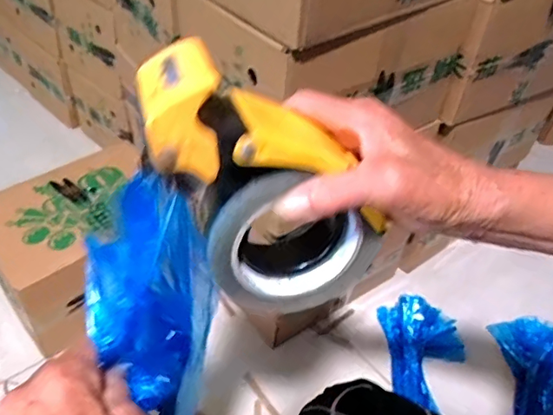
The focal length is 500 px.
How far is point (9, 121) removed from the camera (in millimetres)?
1223

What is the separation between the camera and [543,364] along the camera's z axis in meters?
0.838

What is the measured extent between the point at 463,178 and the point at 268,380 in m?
0.598

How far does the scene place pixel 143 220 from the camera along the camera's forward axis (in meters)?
0.282

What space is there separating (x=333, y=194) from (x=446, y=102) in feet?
1.617

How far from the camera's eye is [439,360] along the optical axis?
2.732 feet

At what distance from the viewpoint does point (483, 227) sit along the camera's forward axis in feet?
1.010

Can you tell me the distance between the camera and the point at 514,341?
870 mm

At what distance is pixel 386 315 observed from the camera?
2.955ft

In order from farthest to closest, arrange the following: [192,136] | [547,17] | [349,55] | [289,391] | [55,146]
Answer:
[55,146] → [289,391] → [547,17] → [349,55] → [192,136]

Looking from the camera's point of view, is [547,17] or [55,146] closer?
[547,17]

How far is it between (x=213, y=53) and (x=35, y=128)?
79.7cm

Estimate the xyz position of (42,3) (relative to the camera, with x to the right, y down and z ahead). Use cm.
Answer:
(-47.9, -41.9, 103.2)

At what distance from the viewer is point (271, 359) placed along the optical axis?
0.816 m

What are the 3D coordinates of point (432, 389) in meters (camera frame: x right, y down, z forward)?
(0.250, 0.290, 0.804)

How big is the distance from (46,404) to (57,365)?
0.071 ft

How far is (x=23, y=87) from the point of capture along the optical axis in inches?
51.30

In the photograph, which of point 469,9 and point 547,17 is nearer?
point 469,9

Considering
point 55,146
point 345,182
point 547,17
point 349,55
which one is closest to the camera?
point 345,182

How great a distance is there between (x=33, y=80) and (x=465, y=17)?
1042mm

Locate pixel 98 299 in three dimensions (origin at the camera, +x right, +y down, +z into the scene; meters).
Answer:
(-0.105, 0.054, 0.297)

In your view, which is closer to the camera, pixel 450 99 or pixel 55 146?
pixel 450 99

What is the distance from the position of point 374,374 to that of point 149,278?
0.626 metres
